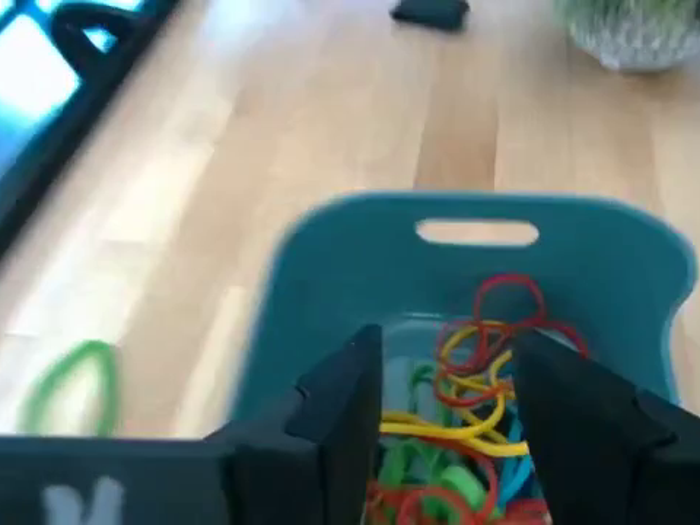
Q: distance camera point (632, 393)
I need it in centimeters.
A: 6.8 cm, roughly.
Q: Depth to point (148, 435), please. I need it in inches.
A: It's roughly 9.0 in from the lens.
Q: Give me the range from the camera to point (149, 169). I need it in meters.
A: It's about 0.330 m away.
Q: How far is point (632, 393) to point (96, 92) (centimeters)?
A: Straight line: 41.1 cm.
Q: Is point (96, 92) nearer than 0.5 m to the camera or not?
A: yes
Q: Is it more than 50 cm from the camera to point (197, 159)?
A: no
